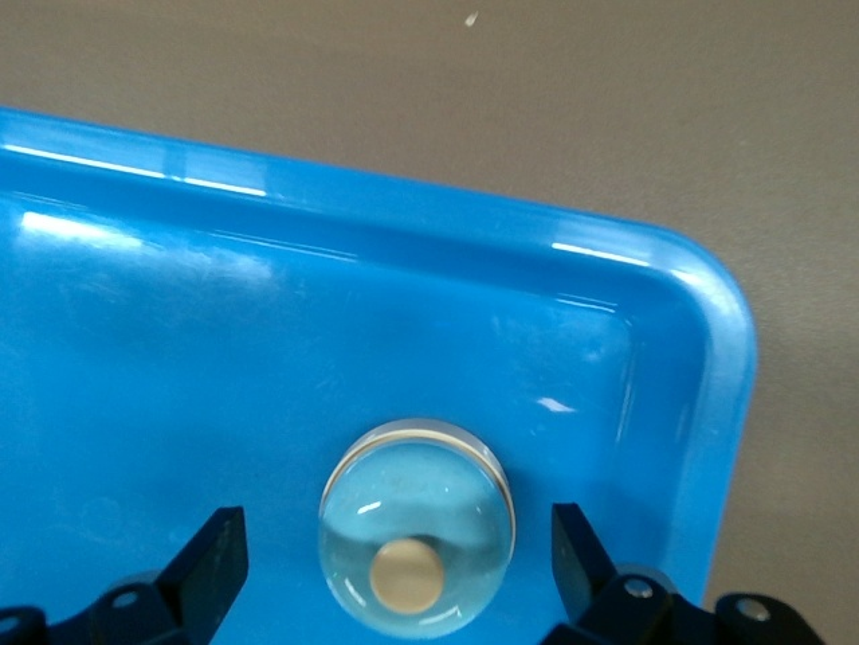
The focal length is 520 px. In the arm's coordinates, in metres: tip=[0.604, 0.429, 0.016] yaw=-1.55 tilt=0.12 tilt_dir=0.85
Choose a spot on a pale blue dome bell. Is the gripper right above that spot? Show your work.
Pale blue dome bell: pixel (416, 528)
Going straight down, the gripper lands at: (398, 513)
Gap right in the picture ~ 0.009 m
Gap up in the picture ~ 0.006 m, after correcting for the viewing angle (in raw pixels, the point is below the landing spot)
Picture right, in the arm's axes = (cos(yaw), sin(yaw)) = (cos(-1.55), sin(-1.55)) = (0.021, -1.000)
Picture up, in the arm's axes = (-sin(yaw), cos(yaw)) = (1.000, 0.021)
Move = gap right * picture right + gap up * picture up = 0.009 * (0.021, -1.000) + 0.006 * (1.000, 0.021) = (0.006, -0.009) m
Goal = tip + move = (0.604, 0.429) + (0.006, -0.009) = (0.610, 0.420) m
Length of the move = sqrt(0.006**2 + (-0.009)**2) = 0.011 m
Lined up (within 0.02 m)? 0.011 < 0.02, so yes
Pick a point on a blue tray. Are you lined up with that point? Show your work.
Blue tray: pixel (718, 402)
Going straight down, the gripper lands at: (398, 513)
Gap right in the picture ~ 0.092 m
Gap up in the picture ~ 0.038 m
Picture right, in the arm's axes = (cos(yaw), sin(yaw)) = (cos(-1.55), sin(-1.55)) = (0.021, -1.000)
Picture up, in the arm's axes = (-sin(yaw), cos(yaw)) = (1.000, 0.021)
Move = gap right * picture right + gap up * picture up = 0.092 * (0.021, -1.000) + 0.038 * (1.000, 0.021) = (0.040, -0.091) m
Goal = tip + move = (0.604, 0.429) + (0.040, -0.091) = (0.644, 0.338) m
Length of the move = sqrt(0.040**2 + (-0.091)**2) = 0.099 m
Lined up (within 0.02 m)? 0.099 >= 0.02, so no
